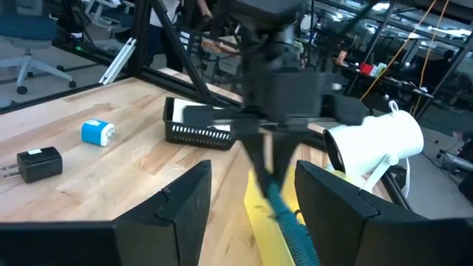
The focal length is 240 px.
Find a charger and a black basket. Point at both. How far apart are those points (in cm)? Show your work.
Charger: at (38, 165), depth ~ 29.2 cm
Black basket: at (186, 134), depth ~ 45.2 cm
Offset in the image plane ~ 15.5 cm
Depth offset = 45.2 - 29.2 = 16.0 cm
Total distance = sqrt(offset in the image plane**2 + depth offset**2) = sqrt(15.5**2 + 16.0**2) = 22.3 cm
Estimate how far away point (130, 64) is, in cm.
67.4
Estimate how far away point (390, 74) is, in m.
3.84
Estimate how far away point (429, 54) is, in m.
3.64
